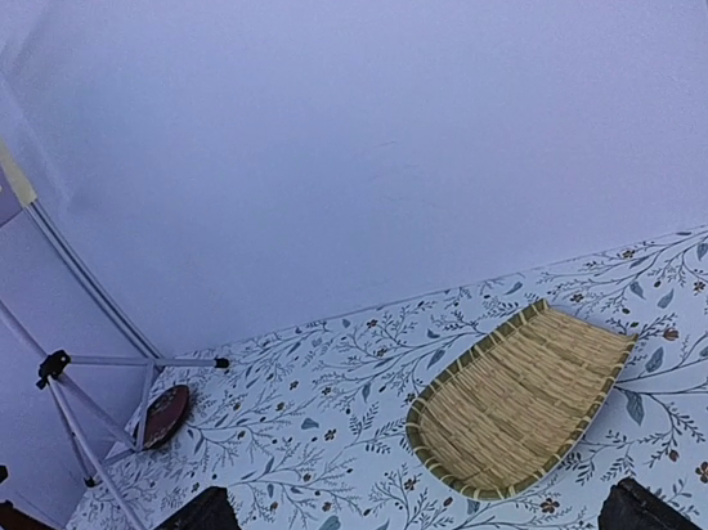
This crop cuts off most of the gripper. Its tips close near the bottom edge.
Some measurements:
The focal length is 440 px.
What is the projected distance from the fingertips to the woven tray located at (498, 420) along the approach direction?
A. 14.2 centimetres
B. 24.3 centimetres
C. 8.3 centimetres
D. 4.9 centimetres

B

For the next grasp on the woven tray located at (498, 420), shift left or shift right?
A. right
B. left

A

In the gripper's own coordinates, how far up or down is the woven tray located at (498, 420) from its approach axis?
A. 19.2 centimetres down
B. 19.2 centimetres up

A

